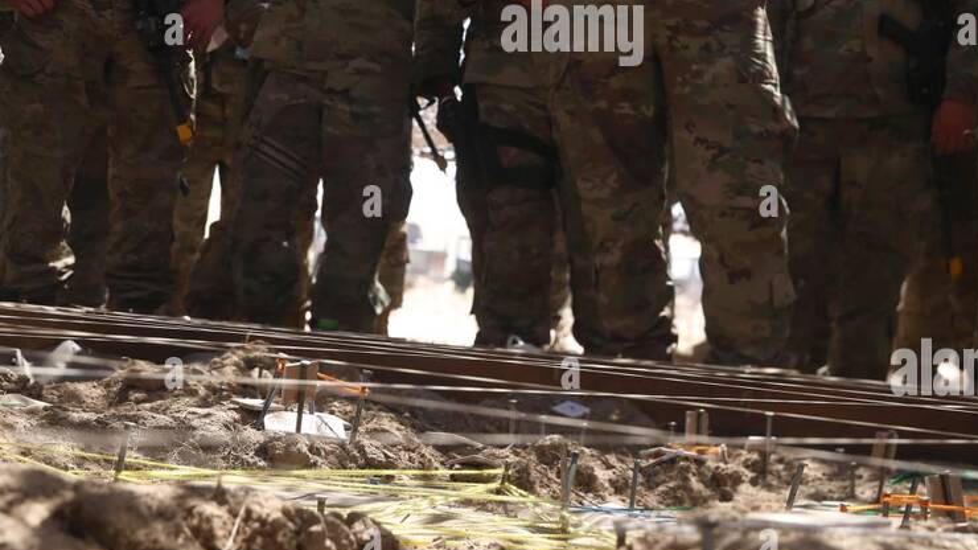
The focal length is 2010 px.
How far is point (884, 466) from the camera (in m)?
3.553
